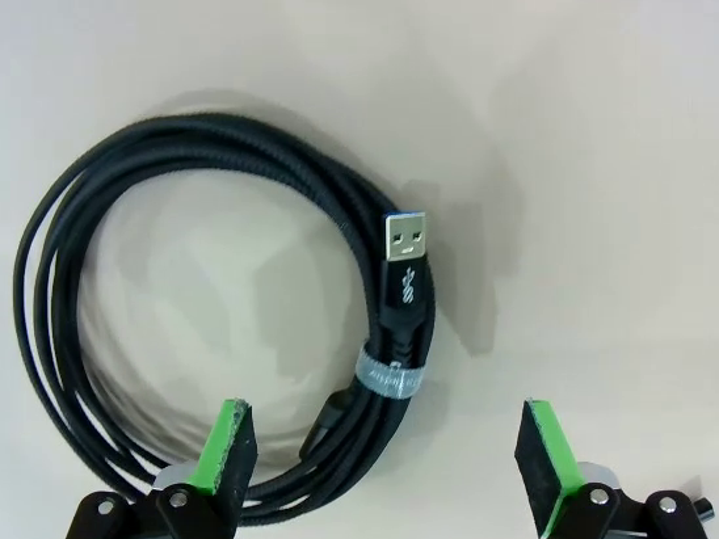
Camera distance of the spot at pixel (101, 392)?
7 in.
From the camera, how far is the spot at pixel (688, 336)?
6 in.
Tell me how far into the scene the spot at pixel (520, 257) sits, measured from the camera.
6 in.
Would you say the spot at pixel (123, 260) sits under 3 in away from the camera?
No.
